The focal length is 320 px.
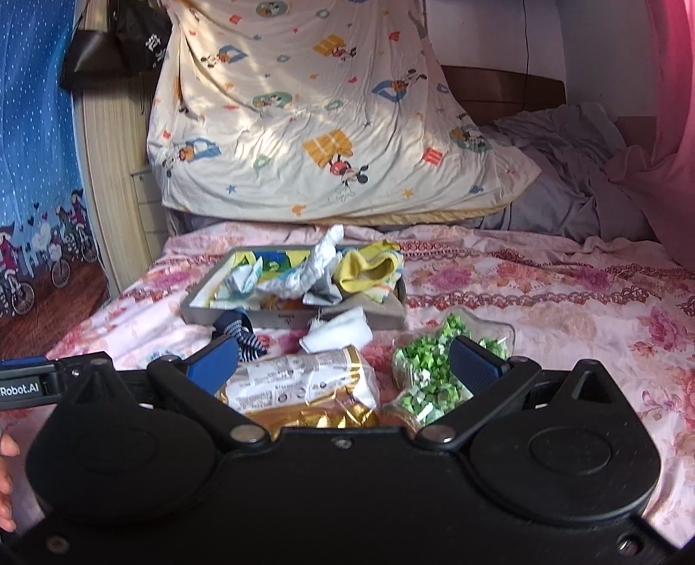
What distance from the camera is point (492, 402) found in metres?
0.07

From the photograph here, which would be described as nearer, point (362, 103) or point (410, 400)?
point (410, 400)

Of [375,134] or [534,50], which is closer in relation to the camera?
[375,134]

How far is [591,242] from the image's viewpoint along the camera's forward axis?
2.199ft

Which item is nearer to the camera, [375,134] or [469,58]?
[375,134]

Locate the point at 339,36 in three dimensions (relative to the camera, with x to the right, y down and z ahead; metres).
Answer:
(-0.068, -0.838, 0.995)

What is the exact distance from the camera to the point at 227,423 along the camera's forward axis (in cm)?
5.7

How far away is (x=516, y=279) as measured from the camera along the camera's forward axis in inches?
23.99

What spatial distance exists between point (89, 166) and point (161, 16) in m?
0.70

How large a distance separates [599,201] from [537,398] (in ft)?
2.98

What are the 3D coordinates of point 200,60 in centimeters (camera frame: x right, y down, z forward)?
(-59.2, -76.3, 94.9)

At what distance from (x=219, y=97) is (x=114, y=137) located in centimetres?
55.4

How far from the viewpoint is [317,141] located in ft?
2.63

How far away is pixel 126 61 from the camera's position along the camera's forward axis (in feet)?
2.83

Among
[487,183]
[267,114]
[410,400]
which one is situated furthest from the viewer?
[267,114]

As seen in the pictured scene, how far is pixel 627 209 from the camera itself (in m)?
0.67

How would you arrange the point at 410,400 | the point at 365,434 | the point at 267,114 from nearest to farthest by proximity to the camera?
the point at 365,434, the point at 410,400, the point at 267,114

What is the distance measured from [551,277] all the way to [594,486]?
0.68m

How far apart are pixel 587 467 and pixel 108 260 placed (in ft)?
4.82

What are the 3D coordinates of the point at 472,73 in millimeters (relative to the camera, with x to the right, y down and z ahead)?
(524, -862, 1238)

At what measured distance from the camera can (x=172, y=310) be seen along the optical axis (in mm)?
559

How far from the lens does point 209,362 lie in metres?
0.10

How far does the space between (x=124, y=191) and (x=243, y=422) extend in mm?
1483
